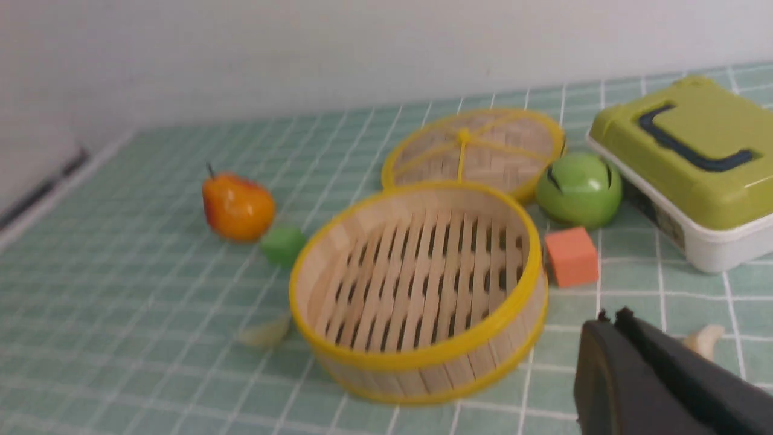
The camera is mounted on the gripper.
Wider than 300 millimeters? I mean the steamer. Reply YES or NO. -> NO.
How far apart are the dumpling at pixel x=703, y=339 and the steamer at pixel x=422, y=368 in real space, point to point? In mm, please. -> Around 199 millimeters.
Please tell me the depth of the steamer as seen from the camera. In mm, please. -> Around 400 millimeters.
